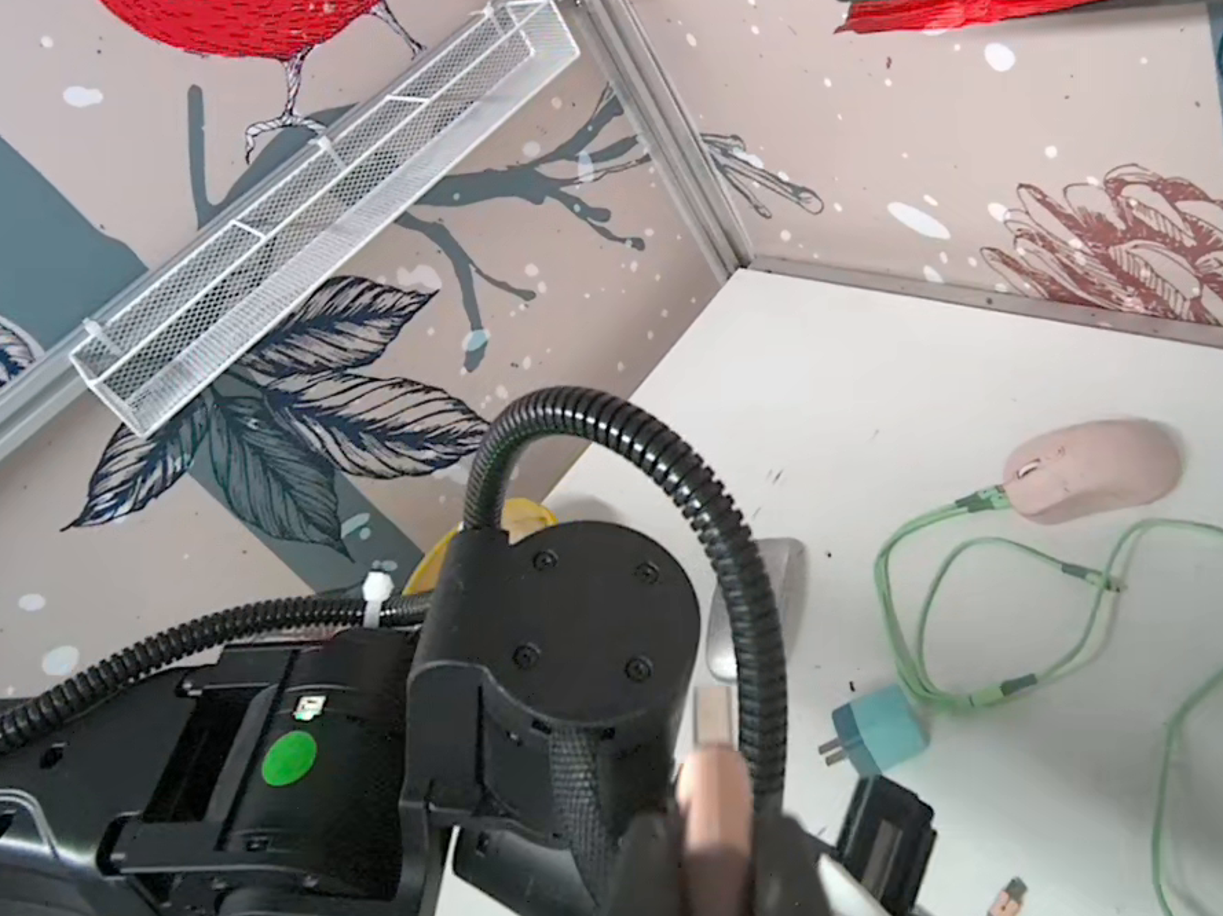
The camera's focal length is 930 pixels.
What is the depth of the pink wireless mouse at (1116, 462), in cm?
60.6
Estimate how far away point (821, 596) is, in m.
0.683
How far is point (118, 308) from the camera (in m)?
0.683
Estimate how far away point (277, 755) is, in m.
0.269
